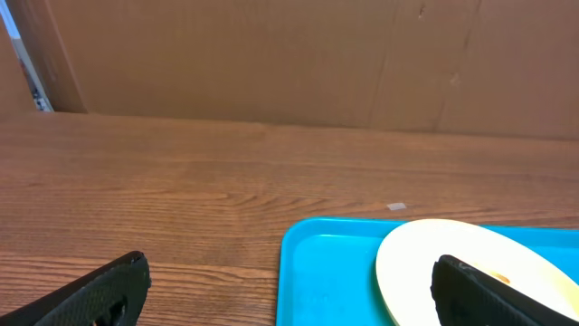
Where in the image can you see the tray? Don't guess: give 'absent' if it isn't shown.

(327, 271)

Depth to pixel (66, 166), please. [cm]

43.8

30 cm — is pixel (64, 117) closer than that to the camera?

Nope.

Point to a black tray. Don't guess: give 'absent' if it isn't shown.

absent

